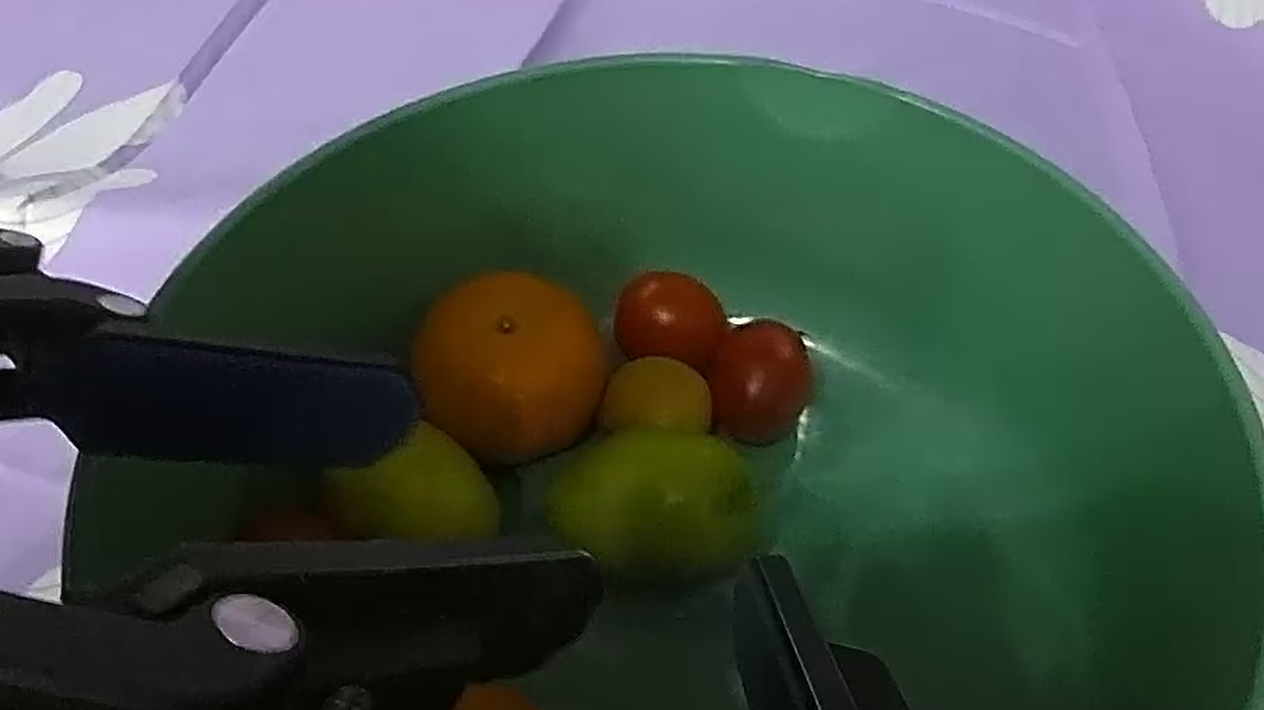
Looking at the image, the red tomato at (758, 378) is positioned relative to the green fruit at (424, 492) in this vertical direction: up.
to get centred horizontally in the frame, the green fruit at (424, 492) needs to go right.
For the green fruit at (424, 492) to get to the green bowl at (1022, 492), it must be dragged across the image to the right.
If the robot picked up the red tomato at (758, 378), it would carry it to the green bowl at (1022, 492) by moving it to the right in the frame.
In image terms, the vertical direction the red tomato at (758, 378) must move to reach the green bowl at (1022, 492) is down.
